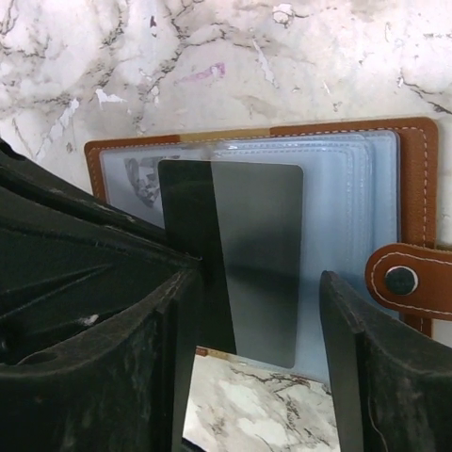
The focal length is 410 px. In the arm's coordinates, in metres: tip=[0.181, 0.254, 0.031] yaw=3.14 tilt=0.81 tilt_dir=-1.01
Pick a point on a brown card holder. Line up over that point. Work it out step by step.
Brown card holder: at (427, 282)
Spot straight below the gripper: (271, 273)
Error right in the picture ≈ 0.058 m
Error up in the picture ≈ 0.009 m (as if seen from straight overhead; perspective puts the point's pixel below the landing spot)
Picture right, in the arm's axes = (cos(yaw), sin(yaw)) = (cos(3.14), sin(3.14)) = (-1.000, 0.002)
Picture up, in the arm's axes = (-sin(yaw), cos(yaw)) = (-0.002, -1.000)
Move = error right × picture right + error up × picture up = 0.058 × (-1.000, 0.002) + 0.009 × (-0.002, -1.000) = (-0.058, -0.009) m
Target = tip + move = (0.181, 0.254) + (-0.058, -0.009) = (0.123, 0.245) m
Length of the move = √((-0.058)² + (-0.009)²) = 0.059 m
Lined up already (within 0.02 m)? 0.059 ≥ 0.02, so no
